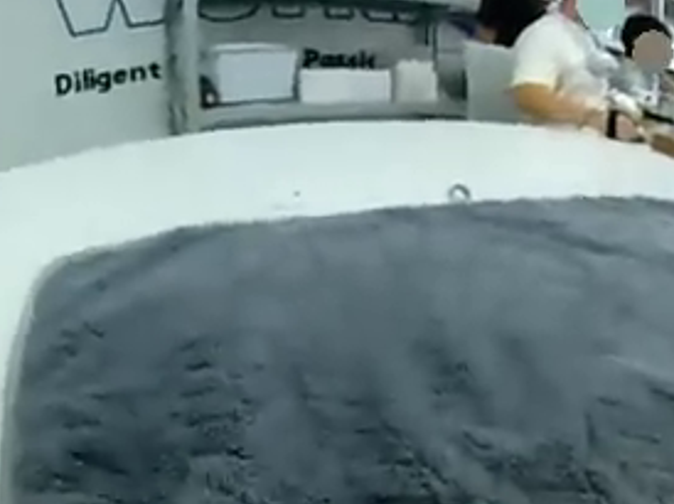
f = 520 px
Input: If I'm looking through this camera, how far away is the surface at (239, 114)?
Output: 219.0 centimeters
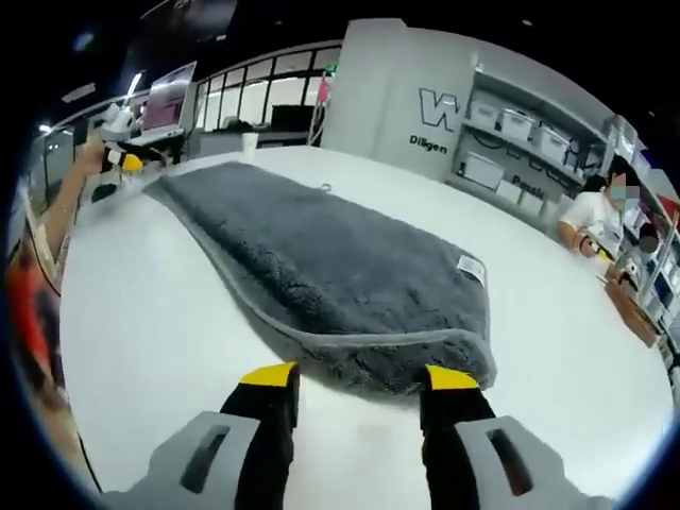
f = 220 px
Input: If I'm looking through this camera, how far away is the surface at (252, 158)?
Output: 68.7 centimeters
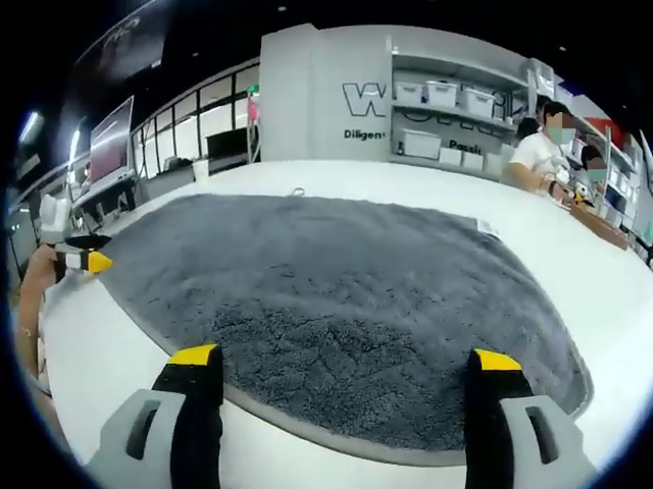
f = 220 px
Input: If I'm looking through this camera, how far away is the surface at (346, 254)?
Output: 21.1 centimeters
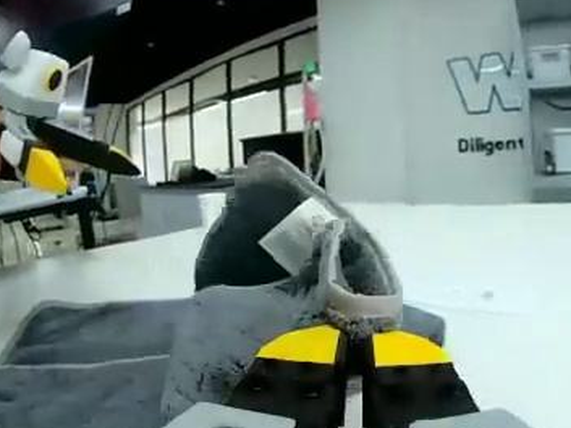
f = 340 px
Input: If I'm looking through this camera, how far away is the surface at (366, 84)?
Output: 258.4 centimeters
